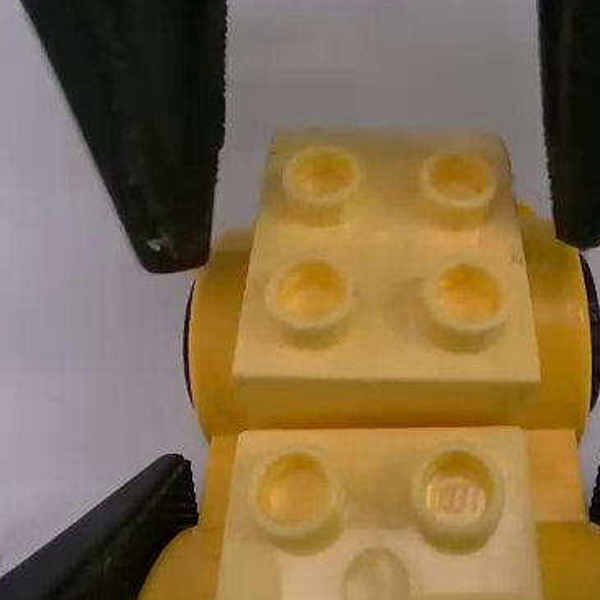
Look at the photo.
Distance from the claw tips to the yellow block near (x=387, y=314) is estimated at 0.037m.
